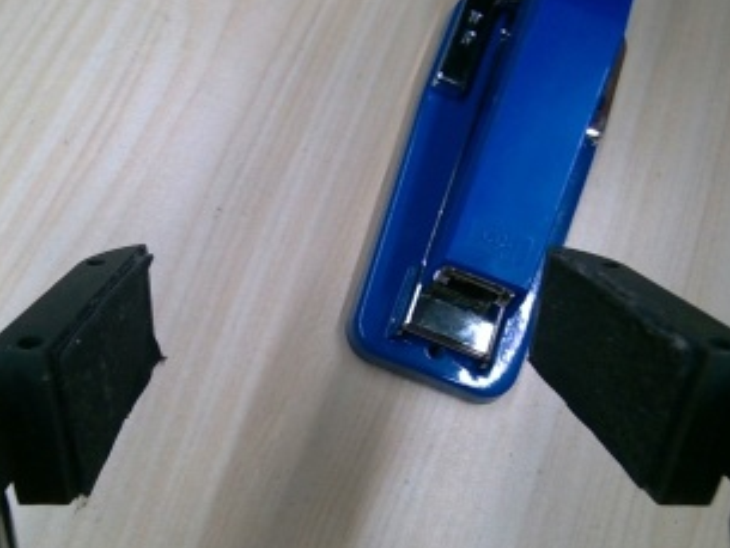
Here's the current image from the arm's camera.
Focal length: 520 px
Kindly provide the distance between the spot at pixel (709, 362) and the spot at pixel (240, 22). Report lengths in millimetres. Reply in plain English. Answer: The vector from the spot at pixel (709, 362) to the spot at pixel (240, 22) has a length of 168 mm.
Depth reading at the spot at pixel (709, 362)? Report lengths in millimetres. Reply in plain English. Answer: The z-distance from the camera to the spot at pixel (709, 362) is 71 mm.
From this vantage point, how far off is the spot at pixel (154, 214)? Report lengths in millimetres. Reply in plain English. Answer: From where the picture was taken, the spot at pixel (154, 214) is about 155 mm away.
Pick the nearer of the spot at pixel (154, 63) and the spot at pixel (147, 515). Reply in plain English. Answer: Out of the spot at pixel (154, 63) and the spot at pixel (147, 515), closest to the camera is the spot at pixel (147, 515).
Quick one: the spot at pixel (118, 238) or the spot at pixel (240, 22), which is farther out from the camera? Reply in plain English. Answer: Ranking the spot at pixel (240, 22) and the spot at pixel (118, 238) by depth, the farther comes out as the spot at pixel (240, 22).
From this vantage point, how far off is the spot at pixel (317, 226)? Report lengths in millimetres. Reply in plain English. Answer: In this image, the depth of the spot at pixel (317, 226) is roughly 161 mm.
